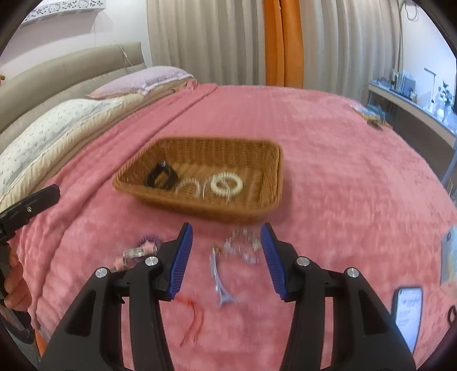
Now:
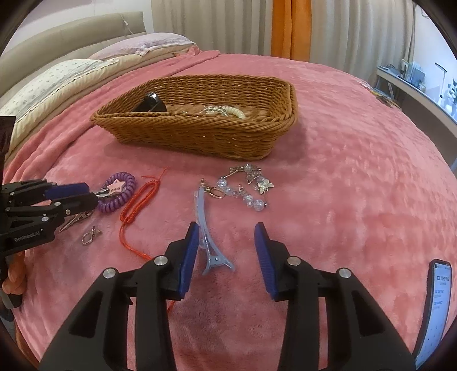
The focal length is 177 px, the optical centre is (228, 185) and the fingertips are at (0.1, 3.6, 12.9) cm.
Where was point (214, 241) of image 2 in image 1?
[223, 286]
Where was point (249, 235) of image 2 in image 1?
[247, 282]
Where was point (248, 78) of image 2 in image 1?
[244, 142]
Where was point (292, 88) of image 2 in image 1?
[281, 151]
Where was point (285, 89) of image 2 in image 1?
[275, 154]
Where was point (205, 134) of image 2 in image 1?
[213, 211]
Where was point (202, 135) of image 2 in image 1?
[210, 211]
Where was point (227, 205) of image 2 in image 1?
[231, 261]
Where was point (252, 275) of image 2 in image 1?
[249, 308]
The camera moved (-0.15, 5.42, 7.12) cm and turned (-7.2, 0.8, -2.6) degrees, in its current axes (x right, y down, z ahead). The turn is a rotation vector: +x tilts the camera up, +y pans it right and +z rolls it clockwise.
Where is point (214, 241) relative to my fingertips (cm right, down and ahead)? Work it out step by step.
Same point in image 1: (223, 286)
Lens distortion: too large to triangulate
Estimated depth ≈ 13.1 cm
Right of the camera ≈ -1.1 cm
Down from the camera ≈ 4.3 cm
Offset = (right, down, depth) - fingertips = (-1.1, 4.3, 13.1) - (0.1, 3.6, 12.9) = (-1.2, 0.7, 0.2) cm
If I closed now, would that point be between the fingertips? yes
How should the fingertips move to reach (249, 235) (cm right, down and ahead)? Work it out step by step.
Same point in image 1: (247, 282)
Lens distortion: too large to triangulate
Estimated depth ≈ 13.4 cm
Right of the camera ≈ 1.7 cm
Down from the camera ≈ 3.9 cm
Offset = (right, down, depth) - fingertips = (1.7, 3.9, 13.4) - (0.1, 3.6, 12.9) = (1.6, 0.3, 0.5) cm
If I closed now, would that point be between the fingertips? yes
